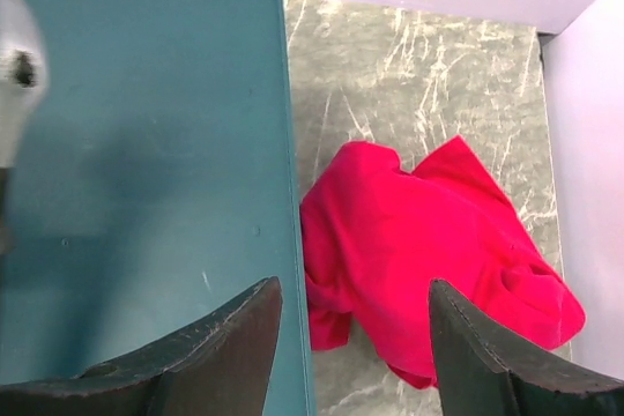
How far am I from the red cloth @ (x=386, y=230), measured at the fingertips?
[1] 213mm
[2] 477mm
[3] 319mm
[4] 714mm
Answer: 1
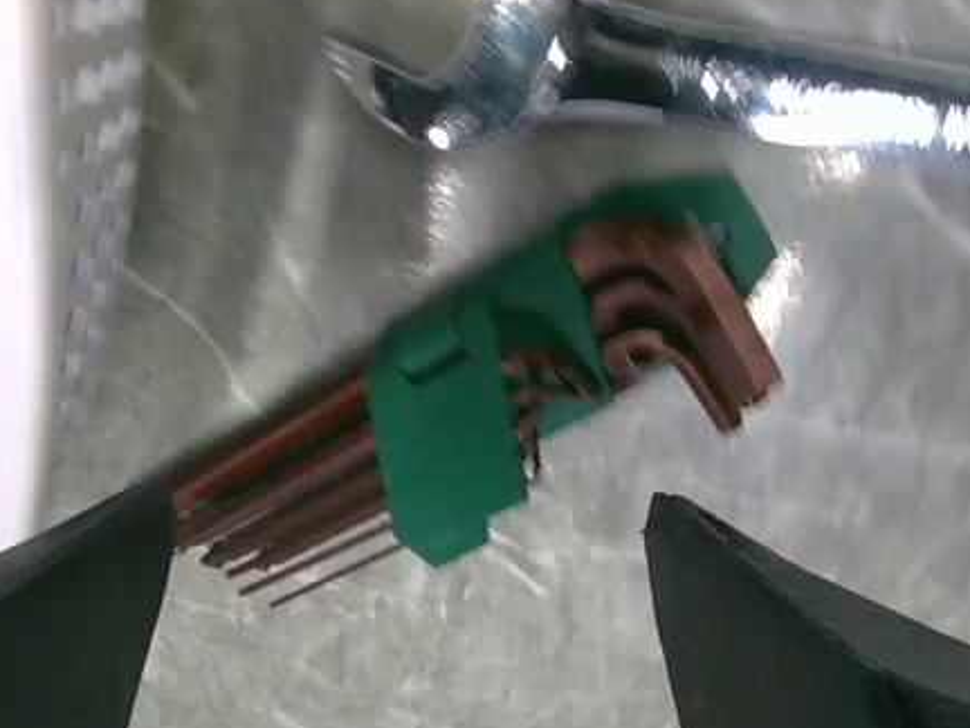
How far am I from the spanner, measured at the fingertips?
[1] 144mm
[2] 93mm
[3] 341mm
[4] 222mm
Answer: 2
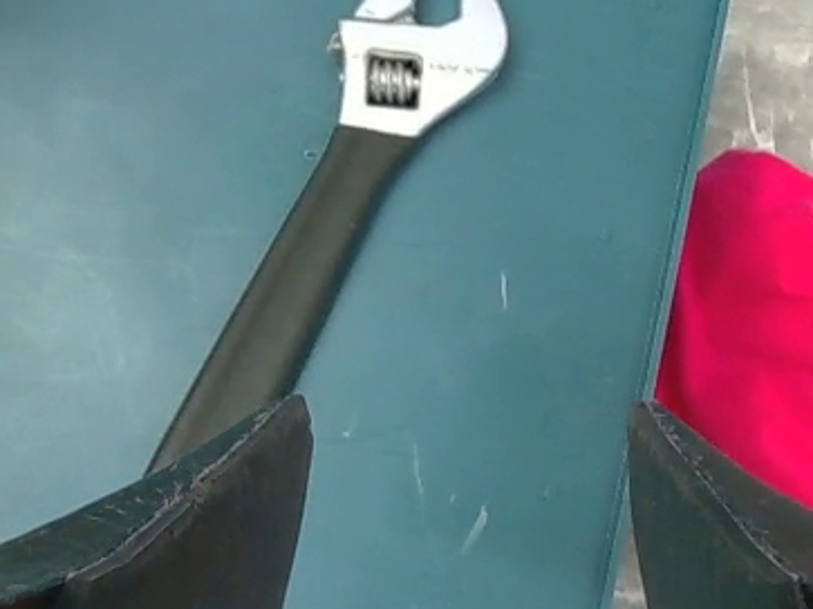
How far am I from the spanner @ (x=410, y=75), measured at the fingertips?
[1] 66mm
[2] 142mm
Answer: 2
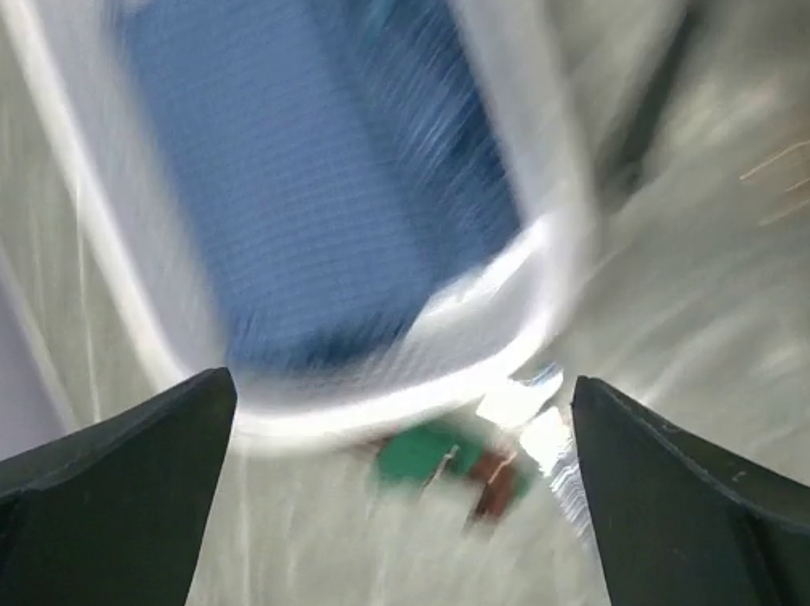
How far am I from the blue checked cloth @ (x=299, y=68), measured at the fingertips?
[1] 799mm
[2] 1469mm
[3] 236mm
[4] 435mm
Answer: 3
